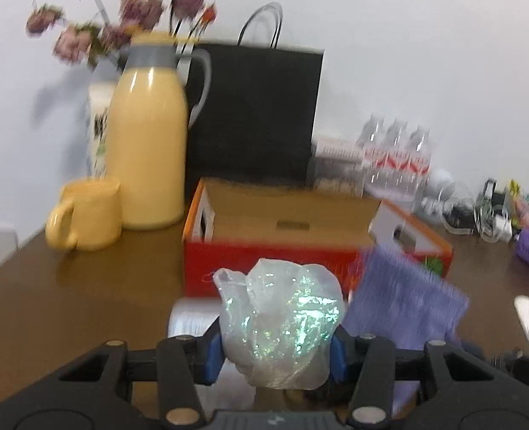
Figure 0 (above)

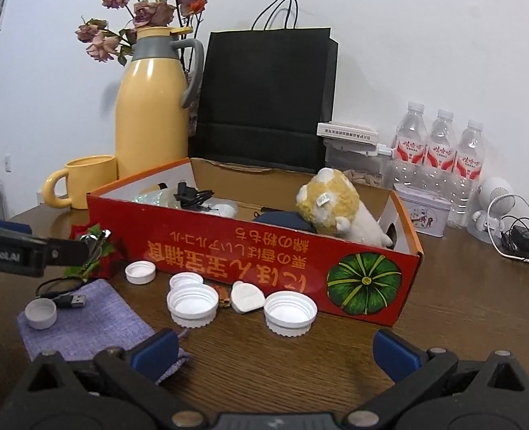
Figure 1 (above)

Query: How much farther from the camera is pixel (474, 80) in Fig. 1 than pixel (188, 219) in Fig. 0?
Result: 0.101 m
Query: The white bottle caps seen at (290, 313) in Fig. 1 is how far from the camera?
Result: roughly 0.217 m
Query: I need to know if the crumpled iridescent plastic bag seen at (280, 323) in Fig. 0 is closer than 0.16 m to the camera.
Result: yep
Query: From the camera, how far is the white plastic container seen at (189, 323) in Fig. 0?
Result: roughly 0.231 m
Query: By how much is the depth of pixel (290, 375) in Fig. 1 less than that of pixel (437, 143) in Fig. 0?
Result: 0.558 m
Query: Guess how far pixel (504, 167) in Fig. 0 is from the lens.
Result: roughly 0.757 m
